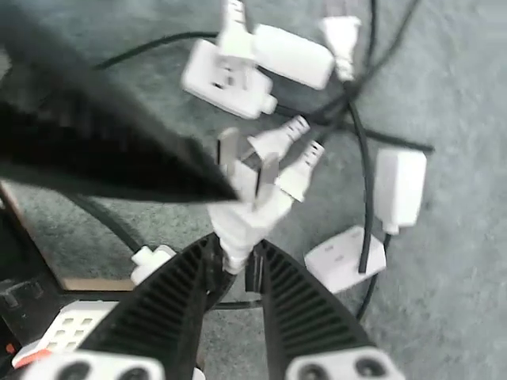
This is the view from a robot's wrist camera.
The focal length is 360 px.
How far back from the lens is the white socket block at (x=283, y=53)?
209 mm
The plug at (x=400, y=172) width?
32 mm
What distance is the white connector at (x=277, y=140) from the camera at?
233 mm
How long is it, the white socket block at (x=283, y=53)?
49 mm
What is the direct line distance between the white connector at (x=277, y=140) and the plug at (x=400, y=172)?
83 mm
